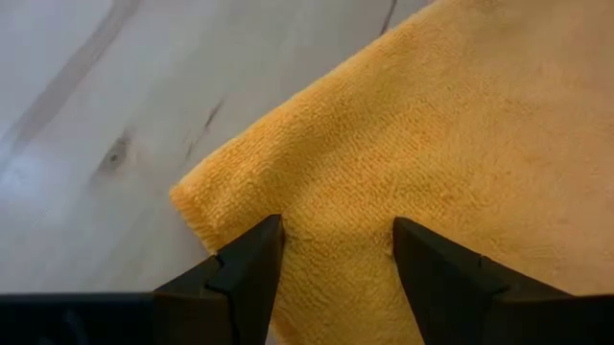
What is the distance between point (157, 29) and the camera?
0.461 ft

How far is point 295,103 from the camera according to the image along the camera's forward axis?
0.117 m

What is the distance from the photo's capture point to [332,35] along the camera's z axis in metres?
0.139

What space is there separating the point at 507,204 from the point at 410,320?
5.7cm

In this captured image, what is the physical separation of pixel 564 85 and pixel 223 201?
5.84 inches

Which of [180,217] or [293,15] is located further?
[293,15]

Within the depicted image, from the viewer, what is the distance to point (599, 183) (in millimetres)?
117

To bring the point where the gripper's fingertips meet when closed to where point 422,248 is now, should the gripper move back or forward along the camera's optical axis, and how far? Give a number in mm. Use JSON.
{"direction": "back", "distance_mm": 27}

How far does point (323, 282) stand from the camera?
0.340 ft

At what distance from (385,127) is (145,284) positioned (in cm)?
10.2

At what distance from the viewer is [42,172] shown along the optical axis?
0.115 meters

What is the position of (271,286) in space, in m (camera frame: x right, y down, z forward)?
(-0.011, 0.032, 0.090)

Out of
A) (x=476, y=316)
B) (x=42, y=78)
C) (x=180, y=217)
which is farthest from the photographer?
(x=42, y=78)

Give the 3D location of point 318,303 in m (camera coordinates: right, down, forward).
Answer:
(0.003, 0.042, 0.102)

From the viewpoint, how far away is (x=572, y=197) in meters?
0.116

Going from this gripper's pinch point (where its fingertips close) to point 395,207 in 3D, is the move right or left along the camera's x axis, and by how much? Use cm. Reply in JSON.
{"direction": "right", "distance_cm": 2.1}

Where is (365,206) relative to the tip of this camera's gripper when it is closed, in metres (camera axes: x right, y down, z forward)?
(0.010, -0.008, 0.002)

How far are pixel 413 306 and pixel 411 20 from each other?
0.380 feet

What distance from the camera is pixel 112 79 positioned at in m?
0.131

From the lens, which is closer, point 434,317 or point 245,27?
point 434,317

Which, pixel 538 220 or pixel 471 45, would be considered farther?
pixel 471 45

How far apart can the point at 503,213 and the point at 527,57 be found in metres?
0.074

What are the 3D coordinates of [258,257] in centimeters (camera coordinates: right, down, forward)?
(-1.2, 2.0, 7.5)

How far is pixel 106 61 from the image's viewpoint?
134 mm

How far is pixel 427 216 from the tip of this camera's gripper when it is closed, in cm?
3.3

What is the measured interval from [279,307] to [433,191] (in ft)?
0.222

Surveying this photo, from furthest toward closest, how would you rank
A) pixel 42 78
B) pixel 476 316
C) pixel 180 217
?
pixel 42 78 → pixel 180 217 → pixel 476 316
